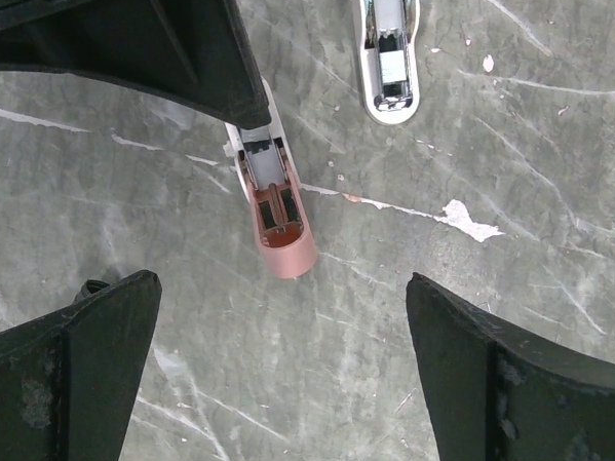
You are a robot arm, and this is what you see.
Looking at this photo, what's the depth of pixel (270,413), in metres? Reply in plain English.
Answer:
Its depth is about 0.249 m.
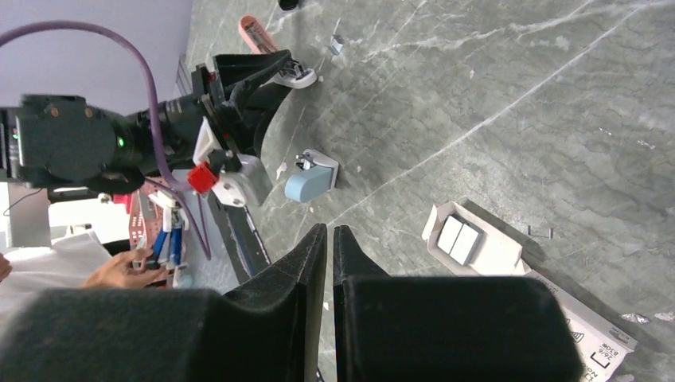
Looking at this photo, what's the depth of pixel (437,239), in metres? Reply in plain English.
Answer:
Its depth is about 0.251 m.
